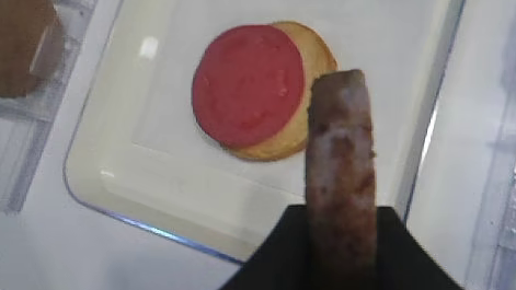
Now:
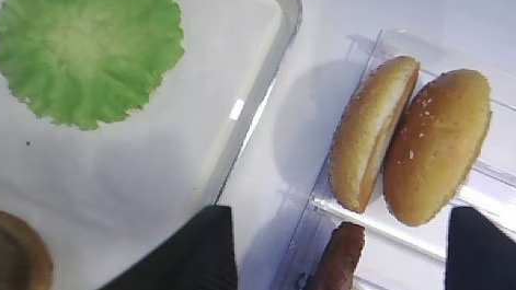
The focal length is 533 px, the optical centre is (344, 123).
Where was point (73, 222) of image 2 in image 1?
[348, 23]
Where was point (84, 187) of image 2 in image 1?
out of view
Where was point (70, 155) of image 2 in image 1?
out of view
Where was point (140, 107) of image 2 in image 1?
out of view
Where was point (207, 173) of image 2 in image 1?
out of view
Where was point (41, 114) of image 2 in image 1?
out of view
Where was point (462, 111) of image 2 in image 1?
out of view
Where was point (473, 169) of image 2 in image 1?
out of view
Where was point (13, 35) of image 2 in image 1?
out of view
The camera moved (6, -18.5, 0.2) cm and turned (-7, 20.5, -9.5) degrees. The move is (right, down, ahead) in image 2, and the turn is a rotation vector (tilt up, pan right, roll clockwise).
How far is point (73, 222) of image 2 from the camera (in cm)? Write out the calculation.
Same point in image 1: (348, 23)
Lens distortion: small
With the camera's turn undone = (348, 23) rotated by (7, -20.5, 9.5) degrees = (171, -70)
Disparity in y = -70 − 222 = -292 px
Pixels from centre = -70 − 123 = -193 px
Depth = (focal length × move down − pixels from centre × move ahead) / disparity = (533 × (-18.5) − (-193) × 0.2) / (-292) = (-9860.5 − (-38.6)) / (-292) = -9821.9 / (-292) = 33.6 cm
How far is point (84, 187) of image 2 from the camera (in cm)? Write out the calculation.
Same point in image 1: out of view, so can't triangulate
Depth ≈ 34.1 cm
